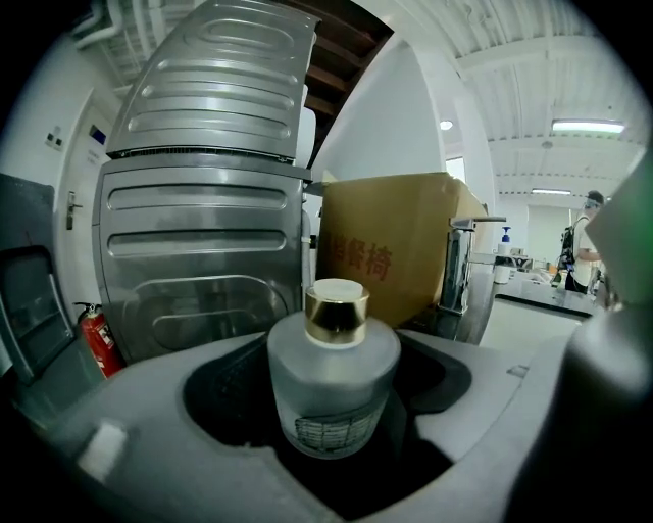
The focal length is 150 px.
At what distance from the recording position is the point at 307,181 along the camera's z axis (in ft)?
1.207

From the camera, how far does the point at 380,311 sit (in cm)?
41.3

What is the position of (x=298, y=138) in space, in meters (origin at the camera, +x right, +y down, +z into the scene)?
(-0.077, -0.312, 0.335)

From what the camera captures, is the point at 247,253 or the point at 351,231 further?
the point at 351,231

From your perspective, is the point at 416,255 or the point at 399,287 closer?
the point at 416,255

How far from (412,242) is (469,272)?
137mm

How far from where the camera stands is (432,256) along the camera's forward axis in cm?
29.3

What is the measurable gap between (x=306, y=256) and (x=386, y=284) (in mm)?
223

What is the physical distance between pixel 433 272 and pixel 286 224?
1.138ft

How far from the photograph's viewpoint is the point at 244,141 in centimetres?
26.4

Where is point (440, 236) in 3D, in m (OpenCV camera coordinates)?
(0.237, -0.048, 0.283)

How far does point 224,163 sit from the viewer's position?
254 millimetres

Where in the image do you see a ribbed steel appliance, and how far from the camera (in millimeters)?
[203,203], 249 millimeters

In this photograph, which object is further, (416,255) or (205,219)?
(416,255)

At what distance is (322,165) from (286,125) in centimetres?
158.0

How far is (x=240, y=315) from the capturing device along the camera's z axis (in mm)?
321

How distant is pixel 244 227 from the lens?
30.2 centimetres

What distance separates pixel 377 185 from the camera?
15.26 inches

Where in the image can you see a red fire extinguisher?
(96, 343)
